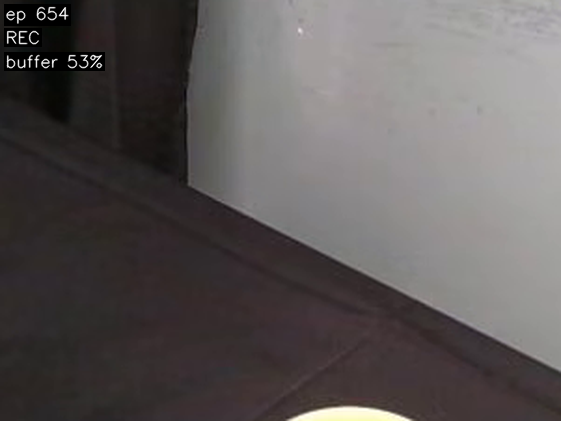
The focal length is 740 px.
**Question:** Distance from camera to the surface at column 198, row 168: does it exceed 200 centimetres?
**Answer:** no

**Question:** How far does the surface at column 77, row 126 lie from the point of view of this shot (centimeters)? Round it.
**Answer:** 88

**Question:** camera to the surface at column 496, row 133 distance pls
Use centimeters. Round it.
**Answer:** 71

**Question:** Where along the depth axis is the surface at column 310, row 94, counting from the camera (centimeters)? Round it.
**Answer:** 87

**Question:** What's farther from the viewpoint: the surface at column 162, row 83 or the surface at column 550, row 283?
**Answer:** surface at column 162, row 83

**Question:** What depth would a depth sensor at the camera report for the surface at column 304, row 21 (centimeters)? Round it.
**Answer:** 85

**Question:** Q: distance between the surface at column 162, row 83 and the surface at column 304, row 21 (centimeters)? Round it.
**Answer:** 17

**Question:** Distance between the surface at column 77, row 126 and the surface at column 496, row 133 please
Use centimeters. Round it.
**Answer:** 48

